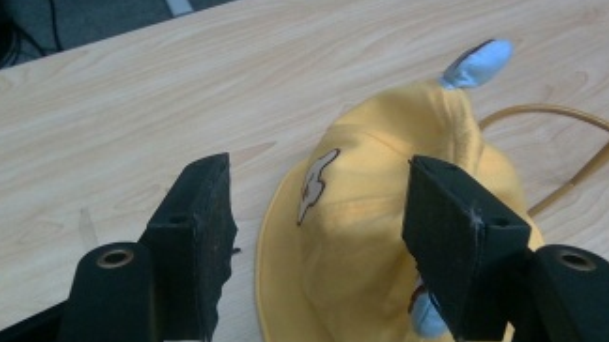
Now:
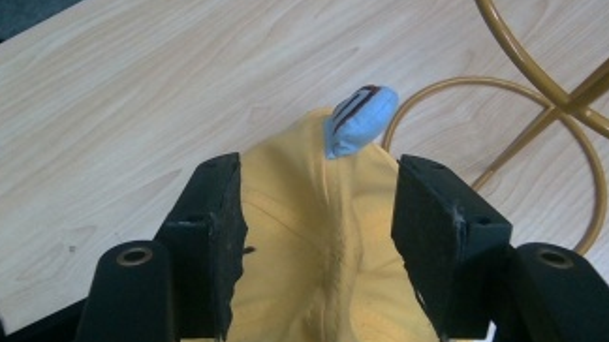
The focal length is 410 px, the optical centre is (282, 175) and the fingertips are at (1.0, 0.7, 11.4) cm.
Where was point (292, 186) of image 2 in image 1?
[408, 122]
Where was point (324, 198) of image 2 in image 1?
[446, 115]
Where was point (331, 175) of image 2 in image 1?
[453, 99]
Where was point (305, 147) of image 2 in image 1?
[422, 86]
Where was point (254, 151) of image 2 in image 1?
[367, 101]
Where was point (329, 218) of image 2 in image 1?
[453, 132]
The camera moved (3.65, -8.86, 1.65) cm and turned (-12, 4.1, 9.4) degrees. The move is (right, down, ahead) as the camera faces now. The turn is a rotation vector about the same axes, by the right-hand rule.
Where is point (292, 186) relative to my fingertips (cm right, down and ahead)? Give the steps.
Match in image 1: (408, 122)
Lens distortion: small
Corrected for the turn = (408, 122) rotated by (12, -4.1, -9.4) degrees = (365, 14)
Parallax in y = 14 - 186 = -172 px
Pixels from centre = 14 - 175 = -161 px
Depth = (focal length · move down - pixels from centre · move ahead) / parallax = (410 · (-8.86) - (-161) · 1.65) / (-172) = (-3632.6 - (-265.65)) / (-172) = -3366.95 / (-172) = 19.6 cm
Right of the camera = (x - centre x) · depth / focal length = (292 - 282) · 19.6 / 410 = 0.5 cm
Down from the camera = (y - centre y) · depth / focal length = (186 - 175) · 19.6 / 410 = 0.5 cm
From the fingertips = (right, down, depth) - fingertips = (0.5, 0.5, 19.6) - (1.0, 0.7, 11.4) = (-0.5, -0.2, 8.2) cm
If I closed now, would that point be between the fingertips? no
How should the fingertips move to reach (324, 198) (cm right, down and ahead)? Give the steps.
Match in image 1: (446, 115)
Lens distortion: small
Corrected for the turn = (446, 115) rotated by (12, -4.1, -9.4) degrees = (402, 1)
Parallax in y = 1 - 198 = -197 px
Pixels from centre = 1 - 175 = -174 px
Depth = (focal length · move down - pixels from centre · move ahead) / parallax = (410 · (-8.86) - (-174) · 1.65) / (-197) = (-3632.6 - (-287.1)) / (-197) = -3345.5 / (-197) = 17.0 cm
Right of the camera = (x - centre x) · depth / focal length = (324 - 282) · 17.0 / 410 = 1.7 cm
Down from the camera = (y - centre y) · depth / focal length = (198 - 175) · 17.0 / 410 = 1.0 cm
From the fingertips = (right, down, depth) - fingertips = (1.7, 1.0, 17.0) - (1.0, 0.7, 11.4) = (0.7, 0.3, 5.6) cm
If I closed now, would that point be between the fingertips? no
